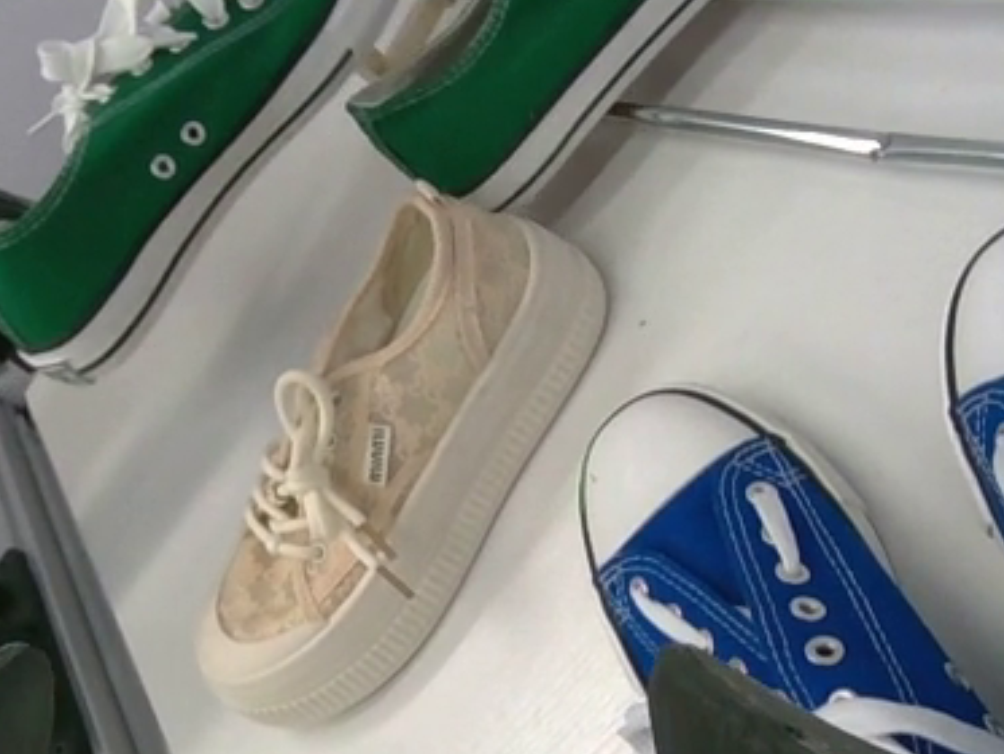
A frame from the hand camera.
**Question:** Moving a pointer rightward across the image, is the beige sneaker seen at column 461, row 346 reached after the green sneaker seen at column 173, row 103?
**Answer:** yes

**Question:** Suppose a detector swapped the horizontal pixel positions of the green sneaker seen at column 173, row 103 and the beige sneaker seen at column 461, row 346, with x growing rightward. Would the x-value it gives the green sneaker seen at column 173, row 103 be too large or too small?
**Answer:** too large

